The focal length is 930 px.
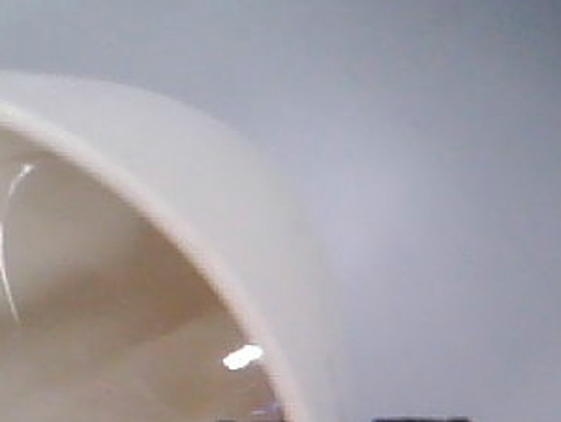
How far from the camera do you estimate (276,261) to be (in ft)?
0.461

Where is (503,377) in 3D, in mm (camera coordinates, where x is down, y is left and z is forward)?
(214, -285, 1165)

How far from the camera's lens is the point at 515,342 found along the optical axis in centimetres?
118.0

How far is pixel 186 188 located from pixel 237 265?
0.046 feet

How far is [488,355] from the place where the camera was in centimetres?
118.1

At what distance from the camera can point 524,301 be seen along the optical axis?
3.874 ft

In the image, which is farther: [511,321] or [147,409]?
[511,321]

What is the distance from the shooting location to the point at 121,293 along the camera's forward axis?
7.27 inches

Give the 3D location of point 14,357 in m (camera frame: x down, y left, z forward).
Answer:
(0.029, 0.053, 0.189)

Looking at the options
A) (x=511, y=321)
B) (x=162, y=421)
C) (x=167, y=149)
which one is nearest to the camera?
(x=167, y=149)

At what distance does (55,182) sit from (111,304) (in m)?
0.027

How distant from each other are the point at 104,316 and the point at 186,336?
1.7 cm

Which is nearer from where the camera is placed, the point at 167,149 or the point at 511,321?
the point at 167,149

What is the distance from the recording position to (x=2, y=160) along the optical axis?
0.551ft

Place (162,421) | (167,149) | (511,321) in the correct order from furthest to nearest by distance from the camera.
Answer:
(511,321) → (162,421) → (167,149)

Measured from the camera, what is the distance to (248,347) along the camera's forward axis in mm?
181

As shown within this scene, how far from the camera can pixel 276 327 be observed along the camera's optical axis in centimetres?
10.0

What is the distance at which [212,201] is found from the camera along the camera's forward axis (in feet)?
0.385

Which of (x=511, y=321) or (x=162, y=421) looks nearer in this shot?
(x=162, y=421)

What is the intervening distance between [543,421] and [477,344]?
0.423ft

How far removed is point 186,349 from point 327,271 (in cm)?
83.3

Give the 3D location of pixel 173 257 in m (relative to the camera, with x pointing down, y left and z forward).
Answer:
(0.009, 0.021, 0.180)

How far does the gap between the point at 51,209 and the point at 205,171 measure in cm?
4.9
